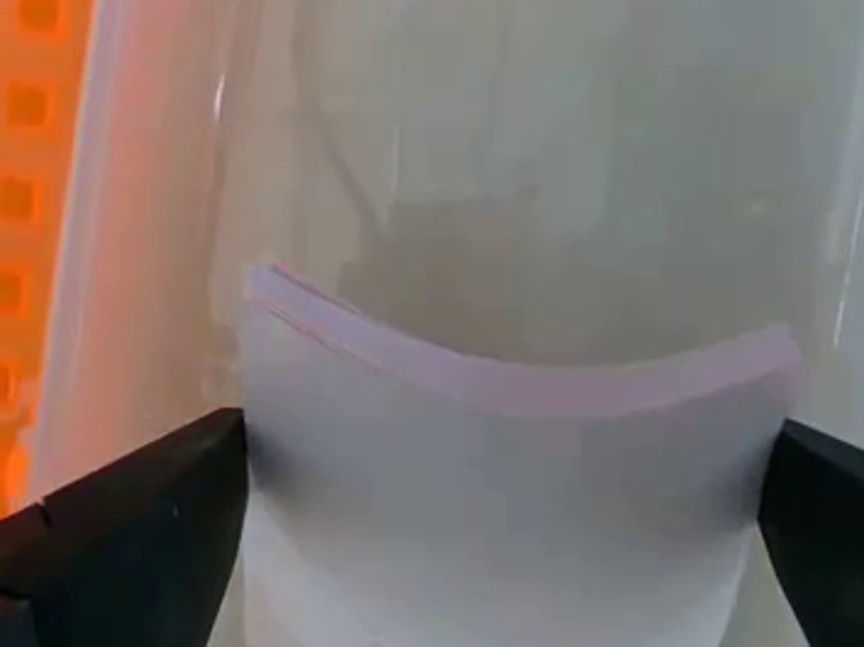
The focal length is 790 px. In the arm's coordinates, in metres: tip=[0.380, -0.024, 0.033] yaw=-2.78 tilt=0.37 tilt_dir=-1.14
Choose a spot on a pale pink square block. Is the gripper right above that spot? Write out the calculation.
Pale pink square block: pixel (499, 509)
Going straight down, the gripper lands at: (504, 455)
Error right in the image ≈ -0.001 m
Error up in the image ≈ -0.005 m
Image right, in the arm's axes = (cos(yaw), sin(yaw)) = (cos(-2.78), sin(-2.78)) = (-0.935, -0.354)
Image up, in the arm's axes = (-sin(yaw), cos(yaw)) = (0.354, -0.935)
Move = error right × image right + error up × image up = -0.001 × (-0.935, -0.354) + (-0.005) × (0.354, -0.935) = (-0.001, 0.005) m
New position = tip + move = (0.380, -0.024) + (-0.001, 0.005) = (0.379, -0.019) m
Distance to move = √((-0.001)² + 0.005²) = 0.005 m
Lined up (within 0.02 m)? 0.005 < 0.02, so yes
